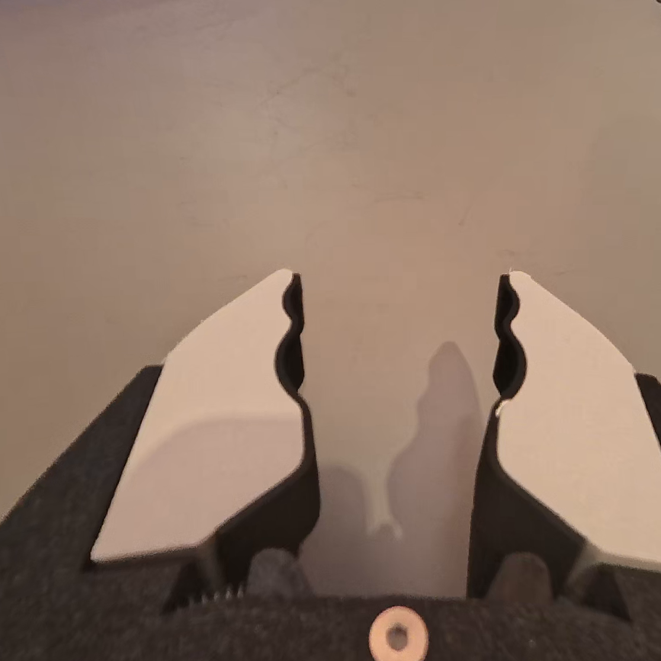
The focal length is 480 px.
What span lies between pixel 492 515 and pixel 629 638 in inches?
1.05

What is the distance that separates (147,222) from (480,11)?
0.276 m

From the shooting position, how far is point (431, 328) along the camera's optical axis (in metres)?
0.207

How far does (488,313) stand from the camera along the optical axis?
20.6cm

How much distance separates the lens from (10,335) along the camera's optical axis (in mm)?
231

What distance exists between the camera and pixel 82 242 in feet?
0.830

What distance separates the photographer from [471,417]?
0.185 m

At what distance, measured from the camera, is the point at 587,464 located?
0.068 meters

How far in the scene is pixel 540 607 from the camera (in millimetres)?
50

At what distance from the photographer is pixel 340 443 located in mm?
188

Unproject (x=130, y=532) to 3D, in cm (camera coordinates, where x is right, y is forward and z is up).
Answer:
(-2.5, 6.9, -2.6)

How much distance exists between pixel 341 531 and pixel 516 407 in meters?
0.113

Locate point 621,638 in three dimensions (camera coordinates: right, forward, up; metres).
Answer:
(0.031, 0.047, -0.032)

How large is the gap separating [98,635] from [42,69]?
0.370 metres

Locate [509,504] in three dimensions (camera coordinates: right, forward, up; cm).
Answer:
(2.7, 6.7, -2.5)
